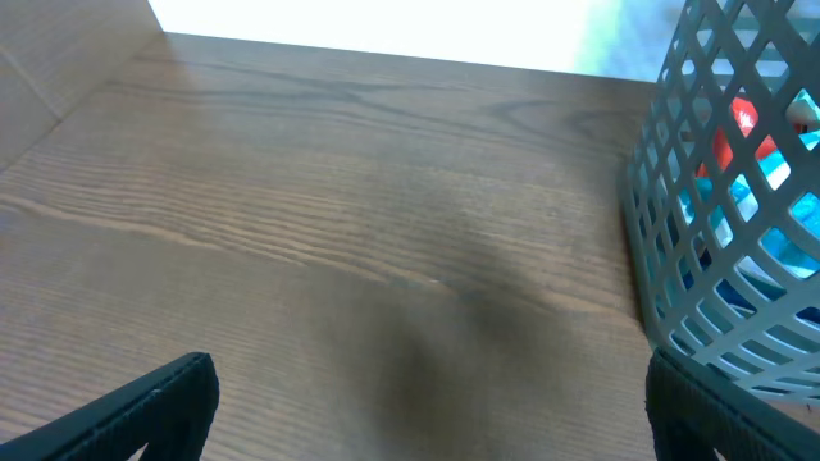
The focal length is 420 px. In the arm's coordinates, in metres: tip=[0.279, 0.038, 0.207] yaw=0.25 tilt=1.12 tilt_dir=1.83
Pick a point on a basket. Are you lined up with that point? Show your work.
Basket: pixel (727, 283)
Going straight down, the gripper lands: below the image
Offset right in the image ~ 0.169 m
Offset up in the image ~ 0.086 m
Image right, in the arm's axes = (cos(yaw), sin(yaw)) = (cos(0.25), sin(0.25)) = (0.969, 0.247)
Image up, in the arm's axes = (-sin(yaw), cos(yaw)) = (-0.247, 0.969)
Move = offset right * image right + offset up * image up = 0.169 * (0.969, 0.247) + 0.086 * (-0.247, 0.969) = (0.143, 0.125) m
Target = tip + move = (0.279, 0.038) + (0.143, 0.125) = (0.422, 0.163) m
Length of the move = sqrt(0.143**2 + 0.125**2) = 0.190 m
Lined up (within 0.02 m)? 0.190 >= 0.02, so no
